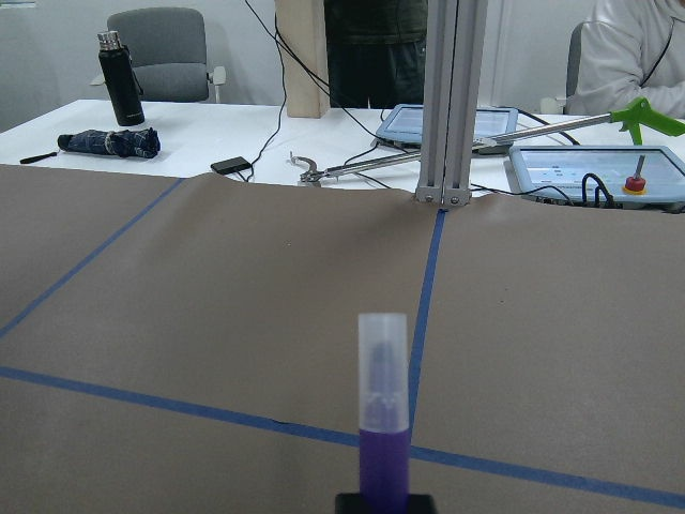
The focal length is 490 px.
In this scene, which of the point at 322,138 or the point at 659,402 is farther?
the point at 322,138

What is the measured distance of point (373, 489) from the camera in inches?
5.33

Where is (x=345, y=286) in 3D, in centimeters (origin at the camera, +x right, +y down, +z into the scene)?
(0.3, 3.3, 52.0)

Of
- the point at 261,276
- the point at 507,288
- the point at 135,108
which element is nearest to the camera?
the point at 507,288

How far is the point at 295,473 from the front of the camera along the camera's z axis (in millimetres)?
345

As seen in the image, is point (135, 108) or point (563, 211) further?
point (135, 108)

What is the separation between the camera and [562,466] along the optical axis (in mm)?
340

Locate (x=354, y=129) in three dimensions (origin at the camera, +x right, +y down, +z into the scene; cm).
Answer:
(3.0, -30.9, 120.9)

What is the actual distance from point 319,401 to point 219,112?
3.715 feet

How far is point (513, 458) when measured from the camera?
34.7 centimetres

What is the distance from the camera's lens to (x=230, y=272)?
0.550 metres

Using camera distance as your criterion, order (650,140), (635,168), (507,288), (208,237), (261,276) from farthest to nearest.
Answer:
(650,140), (635,168), (208,237), (261,276), (507,288)

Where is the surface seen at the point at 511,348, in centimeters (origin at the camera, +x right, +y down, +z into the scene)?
(14.8, 8.2, 43.4)

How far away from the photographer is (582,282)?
0.507m

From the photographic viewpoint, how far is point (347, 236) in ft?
1.976

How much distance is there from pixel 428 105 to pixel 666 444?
0.416m

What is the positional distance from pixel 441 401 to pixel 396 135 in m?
0.805

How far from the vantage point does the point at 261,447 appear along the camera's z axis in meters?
0.364

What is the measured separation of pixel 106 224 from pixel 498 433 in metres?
0.547

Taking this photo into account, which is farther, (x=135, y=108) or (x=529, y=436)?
(x=135, y=108)

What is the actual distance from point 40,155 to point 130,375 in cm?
95.4

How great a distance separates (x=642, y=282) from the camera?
1.647ft

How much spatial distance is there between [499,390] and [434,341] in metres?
0.073
